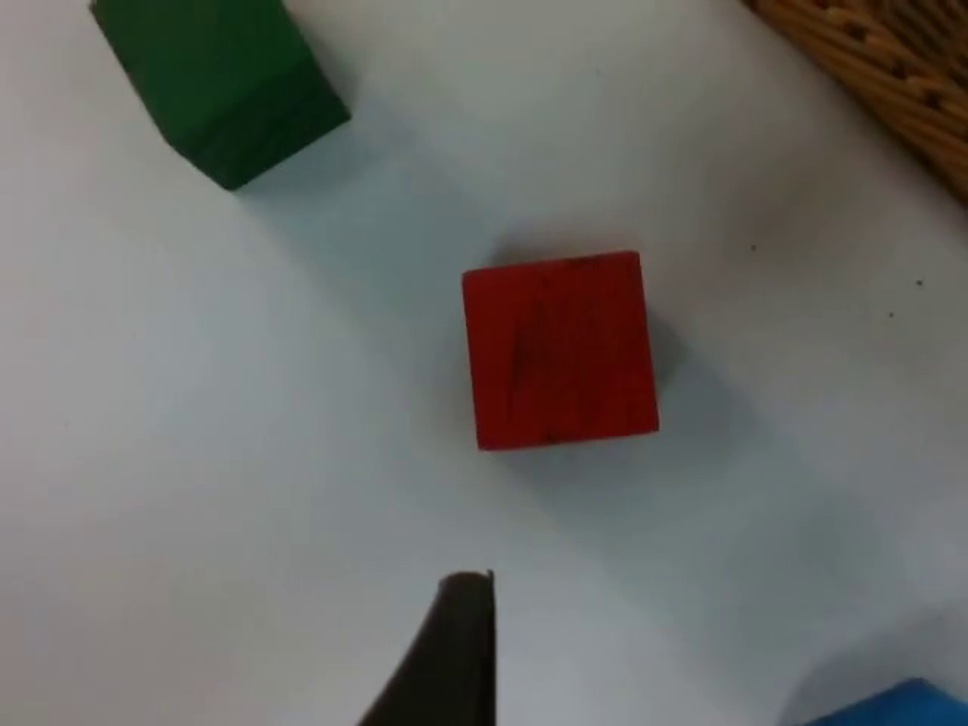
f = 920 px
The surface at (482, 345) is 4.8 centimetres above the table.
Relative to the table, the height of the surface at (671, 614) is 0.0 centimetres.
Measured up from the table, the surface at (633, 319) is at 4.8 centimetres.
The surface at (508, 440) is 4.8 centimetres above the table.
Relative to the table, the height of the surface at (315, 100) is 2.5 centimetres.
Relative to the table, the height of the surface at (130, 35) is 4.6 centimetres.
